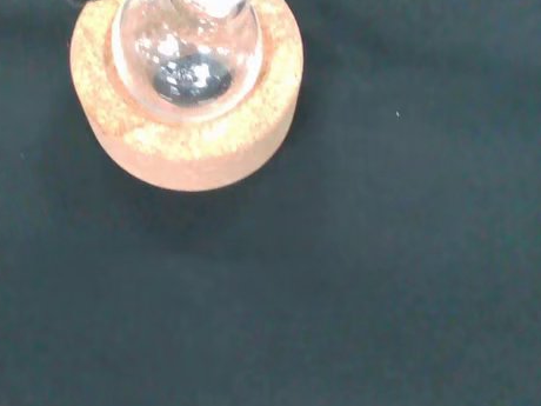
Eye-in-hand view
### Is the flask seen at (191, 46) in excess of 150 millimetres from the lens?
yes

### Tell me if pixel (255, 35) is beyond 100 millimetres from the camera.
yes

### What's the distance to pixel (220, 340) from the camera position? No need to be exact.
Pixel (220, 340) is at a depth of 241 millimetres.

### Quick one: depth of pixel (129, 181)? No need to be exact.
From where the picture was taken, pixel (129, 181) is about 257 millimetres away.

### What's the depth to pixel (165, 332)? No need to be exact.
The z-distance from the camera to pixel (165, 332) is 241 millimetres.

### I want to know how far the flask seen at (191, 46) is from pixel (235, 279). No need to be exact.
Straight-line distance, the flask seen at (191, 46) to pixel (235, 279): 80 millimetres.

### Can you tell how far pixel (500, 158) is from the camera? No need to be exact.
The range from the camera to pixel (500, 158) is 269 millimetres.

